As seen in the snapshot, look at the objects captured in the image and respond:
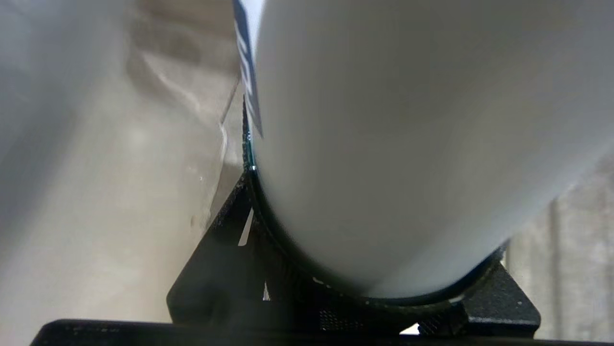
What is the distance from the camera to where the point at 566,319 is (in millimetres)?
339

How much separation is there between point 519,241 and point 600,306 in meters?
0.12

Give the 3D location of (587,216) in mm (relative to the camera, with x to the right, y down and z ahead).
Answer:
(351, 55, 381)

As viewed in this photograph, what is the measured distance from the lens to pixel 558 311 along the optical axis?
34.0cm

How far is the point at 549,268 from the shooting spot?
35.2 cm

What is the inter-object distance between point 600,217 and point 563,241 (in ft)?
0.23

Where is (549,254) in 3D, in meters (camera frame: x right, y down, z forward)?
(0.284, 0.095, 0.356)

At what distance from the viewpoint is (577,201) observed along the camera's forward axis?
38.4 cm

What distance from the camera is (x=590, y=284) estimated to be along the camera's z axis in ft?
1.17

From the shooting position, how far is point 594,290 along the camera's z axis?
0.35m

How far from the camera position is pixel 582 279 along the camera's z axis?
0.36 m

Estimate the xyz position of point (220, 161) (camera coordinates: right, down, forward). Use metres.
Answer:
(-0.107, -0.015, 0.384)

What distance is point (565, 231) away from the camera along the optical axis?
370 millimetres

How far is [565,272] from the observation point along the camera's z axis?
355 millimetres
